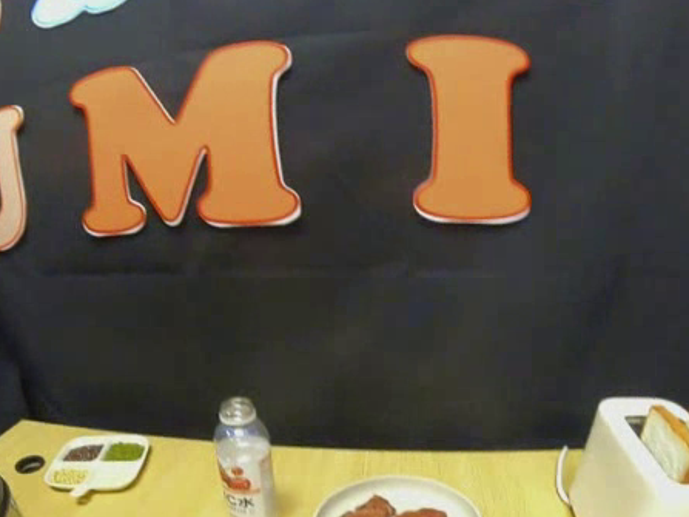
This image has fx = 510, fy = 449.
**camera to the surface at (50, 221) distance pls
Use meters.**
0.766

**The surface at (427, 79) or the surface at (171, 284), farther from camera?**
surface at (171, 284)

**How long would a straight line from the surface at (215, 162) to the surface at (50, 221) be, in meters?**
0.341

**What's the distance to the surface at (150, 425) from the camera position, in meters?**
0.820

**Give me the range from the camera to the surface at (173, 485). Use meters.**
0.612

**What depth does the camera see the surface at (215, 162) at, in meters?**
0.699

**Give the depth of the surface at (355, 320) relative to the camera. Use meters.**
0.719

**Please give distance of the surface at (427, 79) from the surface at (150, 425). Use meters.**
0.807

